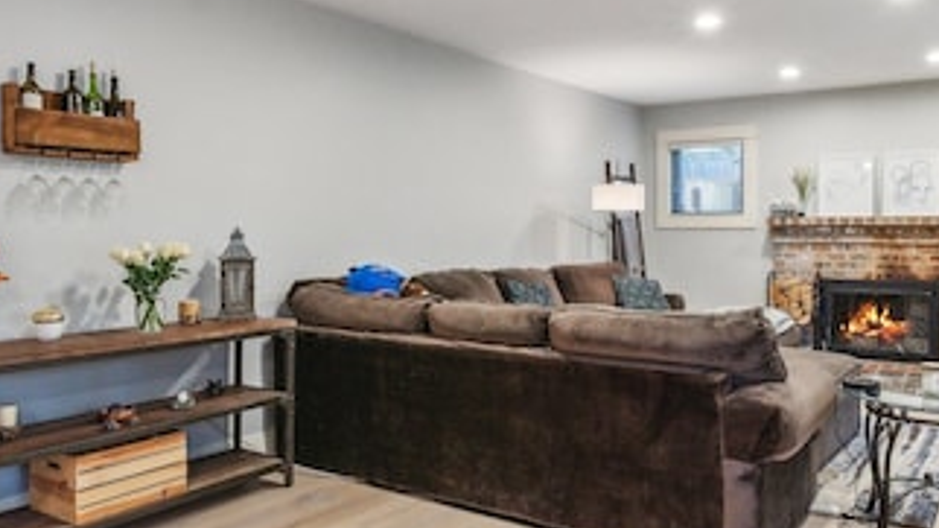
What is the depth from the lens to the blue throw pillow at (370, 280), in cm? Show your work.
Edge pixels: (344, 276), (405, 282)
Real span parallel to the image plane ≈ 36.0 cm
Apparent span = √((405 − 344)² + (282 − 276)²) = 61 px
Focal length ≈ 810 px
Depth = focal length × real span ÷ apparent span = 810 × 36.0 ÷ 61 = 478.0 cm
